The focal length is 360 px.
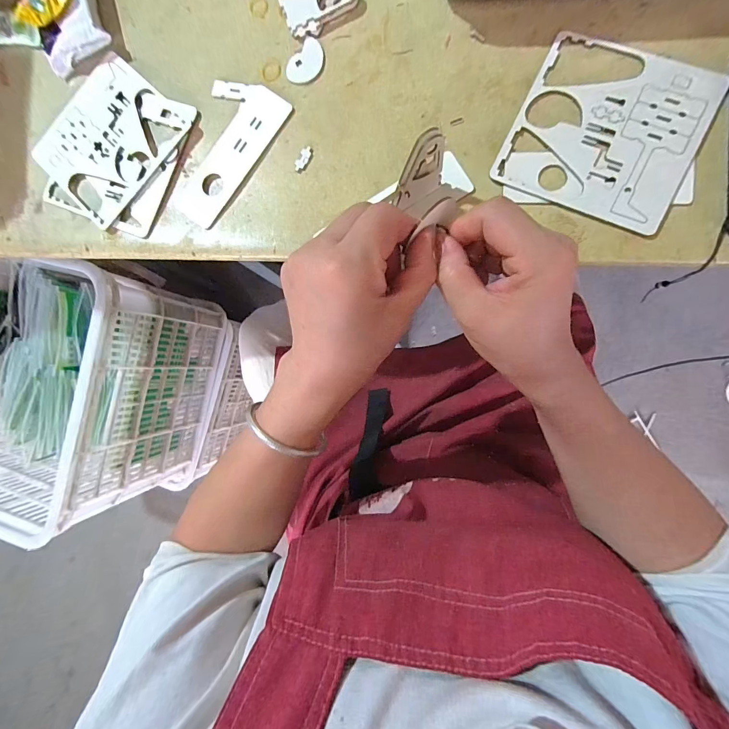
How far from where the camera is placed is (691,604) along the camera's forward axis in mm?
226

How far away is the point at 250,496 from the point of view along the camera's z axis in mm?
282

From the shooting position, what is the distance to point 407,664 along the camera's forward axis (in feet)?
0.615

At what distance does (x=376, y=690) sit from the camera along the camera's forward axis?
0.581 ft

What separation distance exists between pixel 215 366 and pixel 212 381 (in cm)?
3.7

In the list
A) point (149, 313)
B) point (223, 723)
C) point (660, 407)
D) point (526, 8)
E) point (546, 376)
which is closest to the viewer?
point (223, 723)

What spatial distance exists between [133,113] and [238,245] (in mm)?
193

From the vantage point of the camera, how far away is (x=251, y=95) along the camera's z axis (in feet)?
1.188

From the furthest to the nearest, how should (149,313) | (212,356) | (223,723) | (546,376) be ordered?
(212,356)
(149,313)
(546,376)
(223,723)

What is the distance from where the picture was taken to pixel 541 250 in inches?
7.74

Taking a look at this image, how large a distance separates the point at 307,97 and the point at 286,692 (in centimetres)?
45.8

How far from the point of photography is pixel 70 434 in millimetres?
504

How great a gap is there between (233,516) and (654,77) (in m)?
0.499

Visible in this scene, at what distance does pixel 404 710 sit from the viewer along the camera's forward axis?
0.167m

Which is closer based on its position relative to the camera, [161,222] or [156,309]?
[161,222]

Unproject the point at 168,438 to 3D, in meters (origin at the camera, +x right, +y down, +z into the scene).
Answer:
(-0.391, 0.148, 0.717)

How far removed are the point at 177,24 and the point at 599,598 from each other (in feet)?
2.030

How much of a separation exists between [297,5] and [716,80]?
0.375 meters

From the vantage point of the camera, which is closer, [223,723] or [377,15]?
[223,723]

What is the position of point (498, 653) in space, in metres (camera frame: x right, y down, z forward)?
(0.069, 0.149, 0.186)

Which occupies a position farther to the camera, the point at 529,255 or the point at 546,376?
the point at 546,376

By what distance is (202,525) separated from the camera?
11.31 inches

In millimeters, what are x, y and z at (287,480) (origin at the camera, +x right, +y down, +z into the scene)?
(-63, 95, 293)
